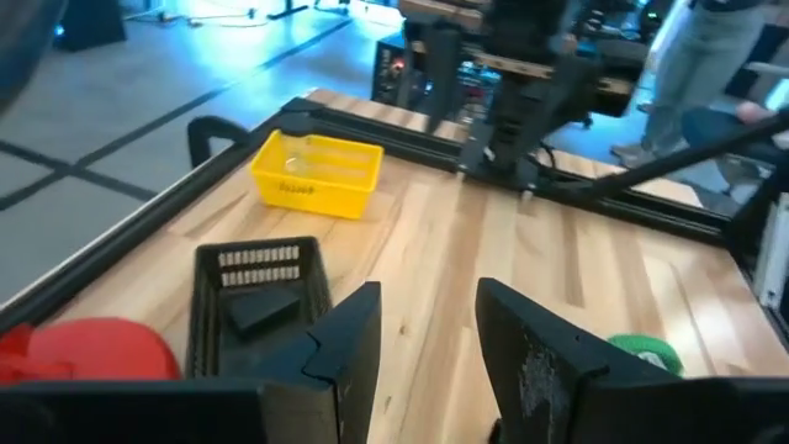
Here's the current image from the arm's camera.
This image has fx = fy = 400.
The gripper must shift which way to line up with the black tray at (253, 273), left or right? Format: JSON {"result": "left"}
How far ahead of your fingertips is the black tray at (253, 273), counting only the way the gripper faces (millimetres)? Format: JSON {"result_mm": 262}
